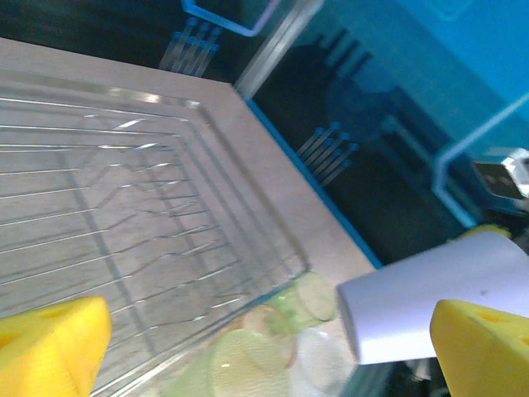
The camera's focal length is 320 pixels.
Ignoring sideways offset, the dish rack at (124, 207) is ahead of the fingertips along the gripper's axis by 304 mm.
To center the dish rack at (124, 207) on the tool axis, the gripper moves 194 mm left and 132 mm down.
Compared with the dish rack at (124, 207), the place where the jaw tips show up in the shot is lower.
